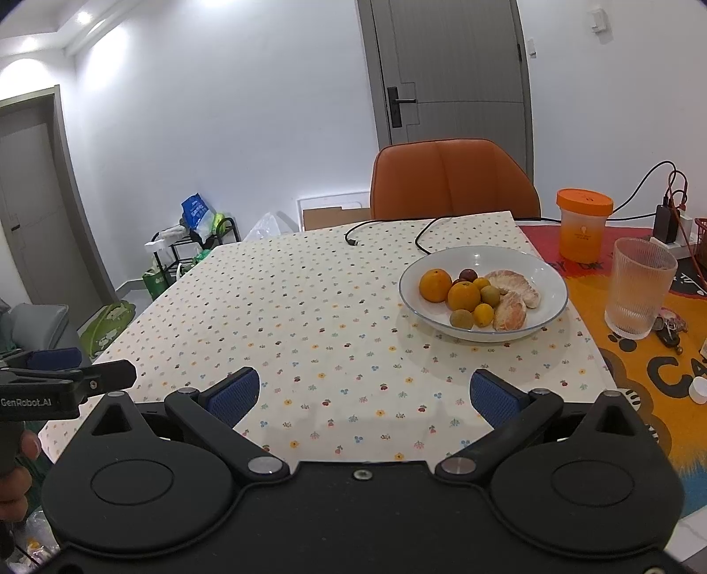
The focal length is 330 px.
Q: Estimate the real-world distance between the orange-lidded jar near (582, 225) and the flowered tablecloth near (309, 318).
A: 43.1 centimeters
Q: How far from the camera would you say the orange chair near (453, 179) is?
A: 81.5 centimeters
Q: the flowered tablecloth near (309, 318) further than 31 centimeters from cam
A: yes
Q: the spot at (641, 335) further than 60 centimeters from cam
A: no
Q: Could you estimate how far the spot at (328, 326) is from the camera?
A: 40.2 centimeters
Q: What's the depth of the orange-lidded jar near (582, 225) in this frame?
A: 42.2 centimeters
